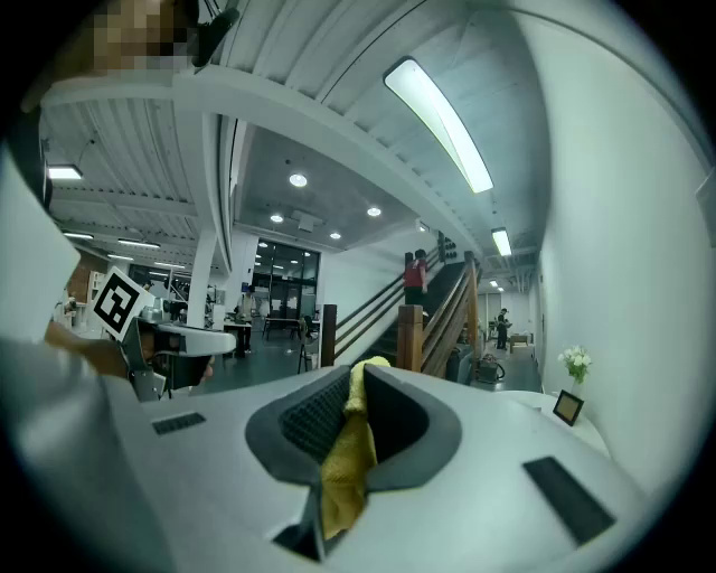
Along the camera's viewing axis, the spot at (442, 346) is 185.0 centimetres out.
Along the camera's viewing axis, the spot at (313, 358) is 251.6 centimetres out.
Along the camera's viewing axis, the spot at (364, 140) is 104.8 centimetres out.
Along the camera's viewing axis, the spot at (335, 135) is 91.7 centimetres out.
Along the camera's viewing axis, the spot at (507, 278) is 409.2 centimetres out.
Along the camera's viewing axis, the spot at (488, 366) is 225.5 centimetres out.
